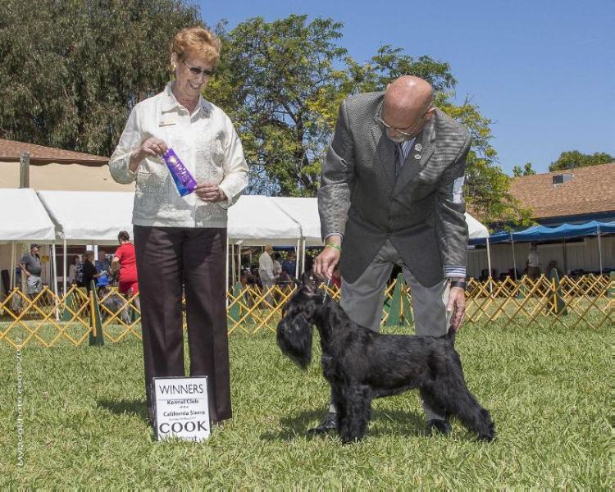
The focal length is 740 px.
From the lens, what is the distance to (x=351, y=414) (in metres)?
3.32

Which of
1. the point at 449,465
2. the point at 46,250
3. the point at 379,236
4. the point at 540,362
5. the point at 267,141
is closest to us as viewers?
the point at 449,465

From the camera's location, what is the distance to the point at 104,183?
20797 mm

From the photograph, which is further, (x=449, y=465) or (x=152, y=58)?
(x=152, y=58)

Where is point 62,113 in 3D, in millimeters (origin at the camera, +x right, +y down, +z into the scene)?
(-8159, -4415, 24625)

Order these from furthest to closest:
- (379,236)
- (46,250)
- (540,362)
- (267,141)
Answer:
(267,141)
(46,250)
(540,362)
(379,236)

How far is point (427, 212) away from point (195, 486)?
5.50 feet

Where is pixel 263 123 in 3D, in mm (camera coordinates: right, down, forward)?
(-1660, -4639, 27953)

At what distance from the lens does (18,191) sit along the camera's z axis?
543 inches

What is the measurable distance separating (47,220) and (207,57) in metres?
10.0

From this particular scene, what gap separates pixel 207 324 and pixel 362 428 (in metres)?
1.10

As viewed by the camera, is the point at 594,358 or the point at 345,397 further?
the point at 594,358

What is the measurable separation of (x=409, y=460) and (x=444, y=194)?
47.9 inches

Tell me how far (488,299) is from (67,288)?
36.8 ft

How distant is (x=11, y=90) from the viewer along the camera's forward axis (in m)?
23.7

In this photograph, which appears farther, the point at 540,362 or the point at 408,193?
the point at 540,362

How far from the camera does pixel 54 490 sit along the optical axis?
2.84 metres

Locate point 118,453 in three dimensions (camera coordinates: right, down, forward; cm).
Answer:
(-86, 95, 337)

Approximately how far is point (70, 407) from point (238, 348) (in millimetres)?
3391

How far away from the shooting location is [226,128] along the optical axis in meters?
4.02

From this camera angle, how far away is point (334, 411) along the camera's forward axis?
369 centimetres

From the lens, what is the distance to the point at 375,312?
3773mm

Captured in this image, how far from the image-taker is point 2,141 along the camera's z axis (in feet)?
75.5
